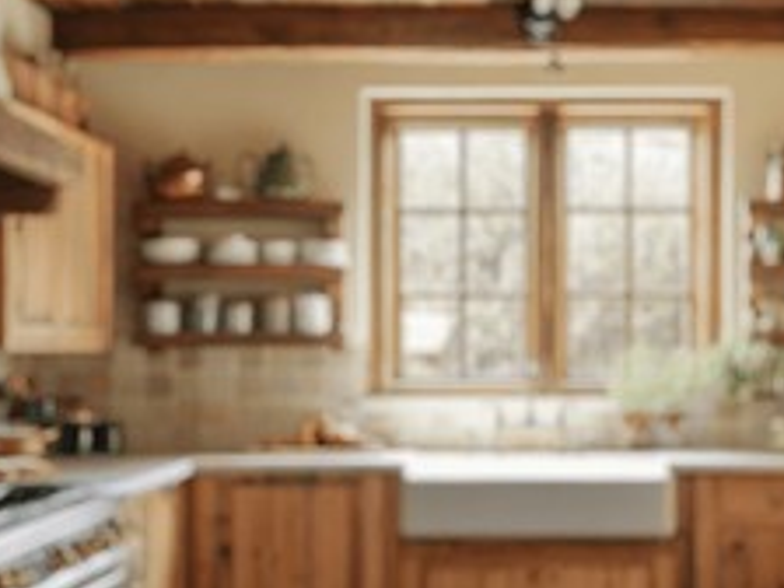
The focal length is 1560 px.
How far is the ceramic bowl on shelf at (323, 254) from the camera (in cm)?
578.9
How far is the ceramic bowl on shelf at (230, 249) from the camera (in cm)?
574.6
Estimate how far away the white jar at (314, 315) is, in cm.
578.5
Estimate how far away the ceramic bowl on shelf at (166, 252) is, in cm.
572.7
